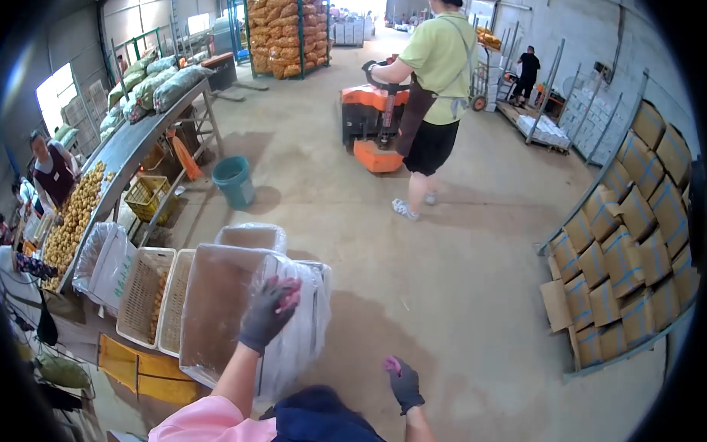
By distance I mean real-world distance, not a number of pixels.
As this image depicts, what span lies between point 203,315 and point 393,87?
1501 millimetres

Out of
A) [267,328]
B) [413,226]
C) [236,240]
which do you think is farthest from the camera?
[413,226]

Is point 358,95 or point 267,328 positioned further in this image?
point 358,95

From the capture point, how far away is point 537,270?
5.333 feet

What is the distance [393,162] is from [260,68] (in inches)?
151.20

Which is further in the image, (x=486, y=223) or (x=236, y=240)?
(x=486, y=223)

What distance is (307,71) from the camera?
3.515m

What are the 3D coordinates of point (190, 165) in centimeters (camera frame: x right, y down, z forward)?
(-136.5, -45.3, 158.4)

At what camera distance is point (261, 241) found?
4.248 feet

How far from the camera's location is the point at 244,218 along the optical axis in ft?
5.758

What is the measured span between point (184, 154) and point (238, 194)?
630 millimetres

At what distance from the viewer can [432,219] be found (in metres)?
1.882

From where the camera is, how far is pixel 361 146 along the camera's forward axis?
6.616 ft

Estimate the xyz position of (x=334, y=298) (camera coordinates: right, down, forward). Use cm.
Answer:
(-11.7, 48.6, 141.8)

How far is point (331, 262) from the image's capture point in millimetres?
1571

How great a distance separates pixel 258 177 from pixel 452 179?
6.418ft

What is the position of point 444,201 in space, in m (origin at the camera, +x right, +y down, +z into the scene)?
(0.838, -0.173, 2.053)

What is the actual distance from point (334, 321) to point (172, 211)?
1.668 metres

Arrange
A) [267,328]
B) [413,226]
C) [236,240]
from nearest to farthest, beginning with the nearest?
1. [267,328]
2. [236,240]
3. [413,226]

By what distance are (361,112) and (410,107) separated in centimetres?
87.6

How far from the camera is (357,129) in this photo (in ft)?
6.533

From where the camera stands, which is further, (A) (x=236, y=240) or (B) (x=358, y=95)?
(B) (x=358, y=95)

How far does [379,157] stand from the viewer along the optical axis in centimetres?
195.9
